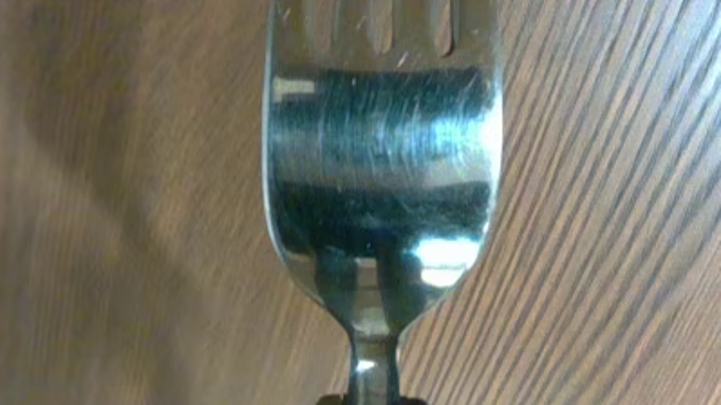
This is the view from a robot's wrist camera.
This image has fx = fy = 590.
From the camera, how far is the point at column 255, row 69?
Estimated at 13.7 cm.

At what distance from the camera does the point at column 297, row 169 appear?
Close to 8.1 cm.

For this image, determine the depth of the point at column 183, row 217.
The camera is 14.9 cm from the point at column 183, row 217.

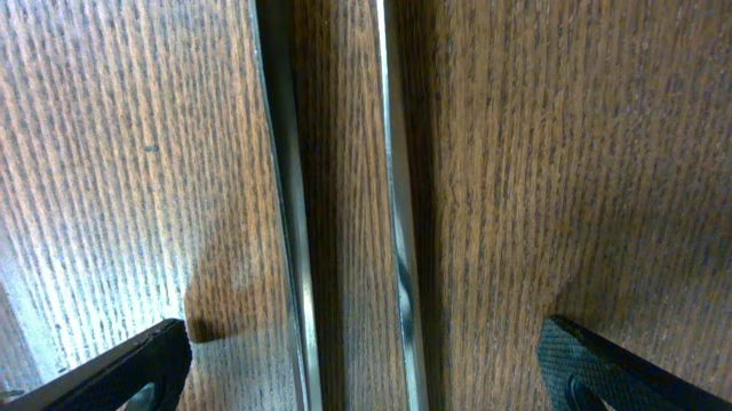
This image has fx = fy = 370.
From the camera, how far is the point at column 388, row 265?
Estimated at 9.2 cm.

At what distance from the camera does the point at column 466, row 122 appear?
Close to 8.0 cm.

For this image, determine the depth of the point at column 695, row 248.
The camera is 8.8 cm from the point at column 695, row 248.

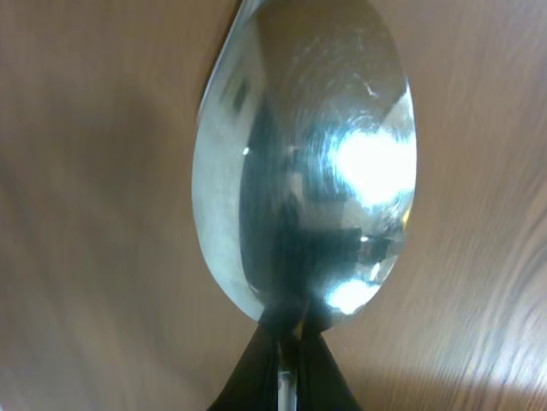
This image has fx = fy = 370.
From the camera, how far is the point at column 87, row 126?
Estimated at 20.3 cm.

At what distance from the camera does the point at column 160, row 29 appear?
Close to 17.4 cm.

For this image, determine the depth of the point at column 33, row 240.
The camera is 24.9 cm from the point at column 33, row 240.

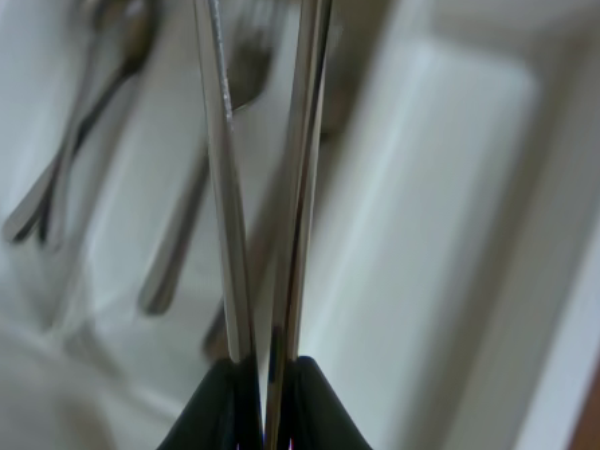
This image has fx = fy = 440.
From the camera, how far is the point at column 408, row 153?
Estimated at 23.0 cm.

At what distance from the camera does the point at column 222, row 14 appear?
Close to 24.7 cm.

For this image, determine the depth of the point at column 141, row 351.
The camera is 23.8 cm from the point at column 141, row 351.

